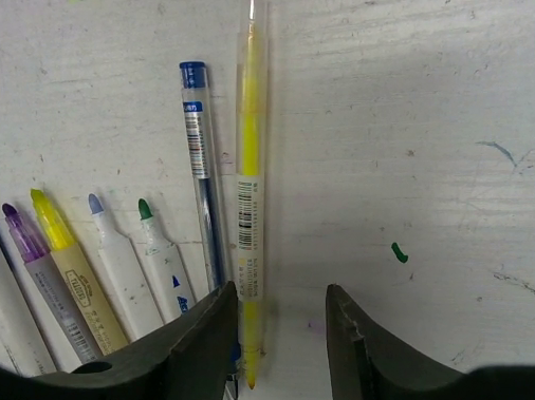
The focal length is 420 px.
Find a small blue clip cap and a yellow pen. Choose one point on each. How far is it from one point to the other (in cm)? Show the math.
Small blue clip cap: at (192, 71), depth: about 13.2 cm
Yellow pen: at (70, 259), depth: about 17.0 cm
Offset across the image: about 8.6 cm
Depth offset = 17.0 - 13.2 = 3.8 cm
Straight-line distance = sqrt(offset across the image^2 + depth offset^2) = sqrt(8.6^2 + 3.8^2) = 9.4 cm
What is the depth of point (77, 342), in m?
0.186
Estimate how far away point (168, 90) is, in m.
0.142
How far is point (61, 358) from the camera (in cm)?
20.5
